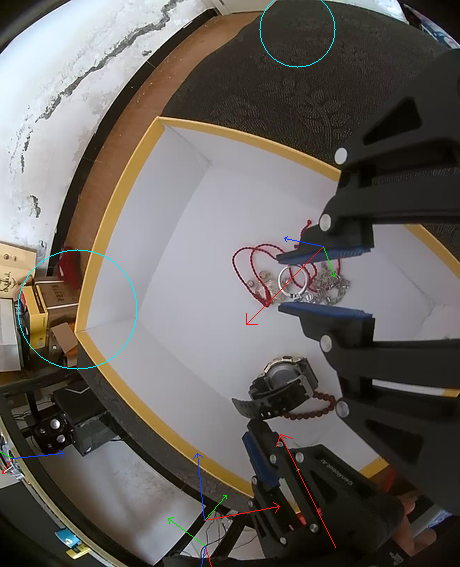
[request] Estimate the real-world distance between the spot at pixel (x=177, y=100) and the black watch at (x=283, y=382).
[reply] 428 mm
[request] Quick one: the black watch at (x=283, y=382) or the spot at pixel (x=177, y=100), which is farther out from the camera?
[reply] the spot at pixel (x=177, y=100)
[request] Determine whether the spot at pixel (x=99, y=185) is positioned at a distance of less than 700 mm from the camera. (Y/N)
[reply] N
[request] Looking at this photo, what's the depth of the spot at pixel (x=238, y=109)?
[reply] 226 mm
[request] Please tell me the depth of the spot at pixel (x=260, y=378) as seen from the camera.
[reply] 209 mm
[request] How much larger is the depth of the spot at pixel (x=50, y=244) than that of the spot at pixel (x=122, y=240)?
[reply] 875 mm
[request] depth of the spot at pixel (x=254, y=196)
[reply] 220 mm
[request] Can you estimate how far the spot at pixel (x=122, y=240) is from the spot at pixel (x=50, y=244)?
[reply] 1433 mm
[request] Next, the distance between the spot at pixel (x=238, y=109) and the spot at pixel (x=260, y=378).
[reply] 332 mm
